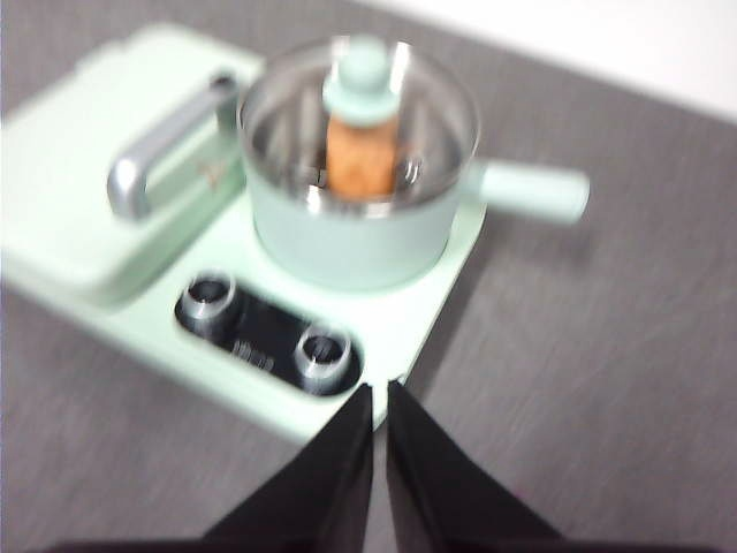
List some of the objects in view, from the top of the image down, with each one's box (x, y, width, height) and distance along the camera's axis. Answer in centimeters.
mint green toy stove: [2, 25, 484, 415]; 36.9 cm
mint green pot: [237, 37, 351, 253]; 32.5 cm
orange bottle: [324, 37, 76, 163]; 32.9 cm

